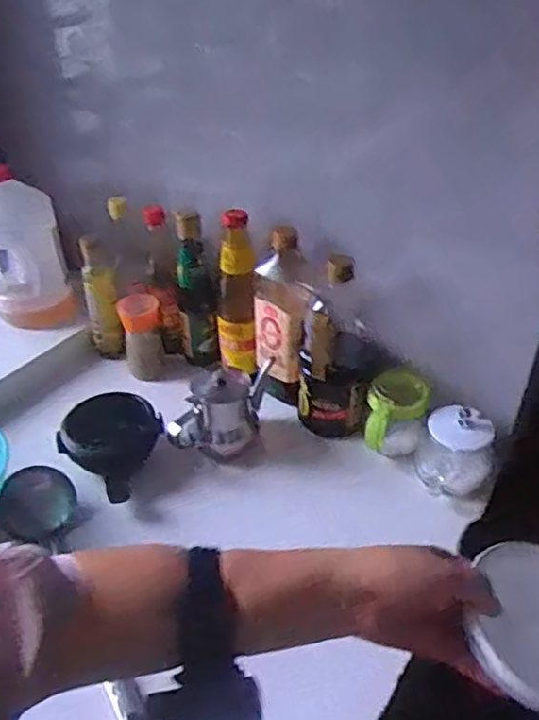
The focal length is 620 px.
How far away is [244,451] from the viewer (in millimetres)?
843

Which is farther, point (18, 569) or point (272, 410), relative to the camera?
point (272, 410)

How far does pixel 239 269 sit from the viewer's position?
885 mm

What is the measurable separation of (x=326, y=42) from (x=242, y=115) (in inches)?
10.81

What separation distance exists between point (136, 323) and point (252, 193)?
0.918m

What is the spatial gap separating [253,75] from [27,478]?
1186mm

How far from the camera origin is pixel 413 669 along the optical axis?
0.605 meters

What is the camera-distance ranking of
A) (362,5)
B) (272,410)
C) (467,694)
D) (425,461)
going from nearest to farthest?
1. (467,694)
2. (425,461)
3. (272,410)
4. (362,5)

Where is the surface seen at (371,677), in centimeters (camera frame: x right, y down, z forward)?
(10.1, 31.4, 60.1)

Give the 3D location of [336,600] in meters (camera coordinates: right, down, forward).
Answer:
(0.044, 0.158, 0.401)

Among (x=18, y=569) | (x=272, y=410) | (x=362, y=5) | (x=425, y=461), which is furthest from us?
(x=362, y=5)

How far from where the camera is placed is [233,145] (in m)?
1.720

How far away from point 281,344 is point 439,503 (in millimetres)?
303

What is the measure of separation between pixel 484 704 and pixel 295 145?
4.977ft

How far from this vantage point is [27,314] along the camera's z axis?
40.65 inches

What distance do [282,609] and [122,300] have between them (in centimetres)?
66.0

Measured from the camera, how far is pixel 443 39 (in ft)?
4.566

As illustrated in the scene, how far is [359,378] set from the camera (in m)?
0.862

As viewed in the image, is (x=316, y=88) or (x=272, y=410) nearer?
(x=272, y=410)

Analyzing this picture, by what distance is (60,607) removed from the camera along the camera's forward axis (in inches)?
14.83

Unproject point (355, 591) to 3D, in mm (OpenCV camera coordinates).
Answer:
(56, 152, 401)

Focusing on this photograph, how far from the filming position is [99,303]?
0.968m

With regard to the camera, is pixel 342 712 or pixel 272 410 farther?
pixel 272 410
